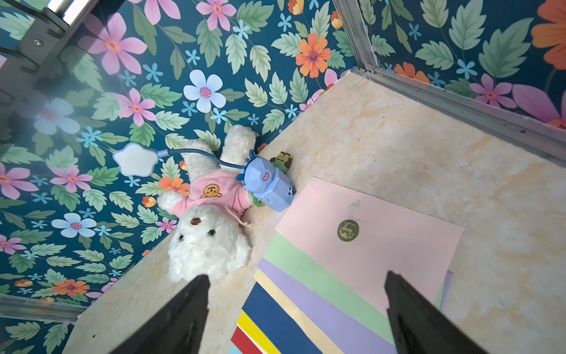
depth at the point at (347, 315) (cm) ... 21.8
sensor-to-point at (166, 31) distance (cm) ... 38.3
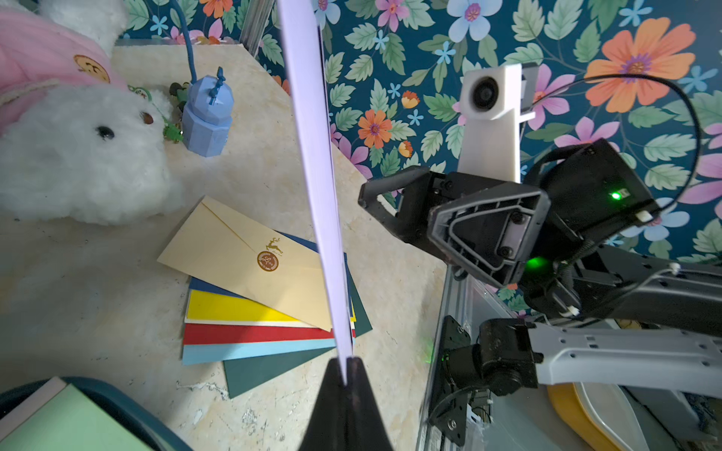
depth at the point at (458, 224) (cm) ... 15.7
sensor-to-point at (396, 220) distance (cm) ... 21.3
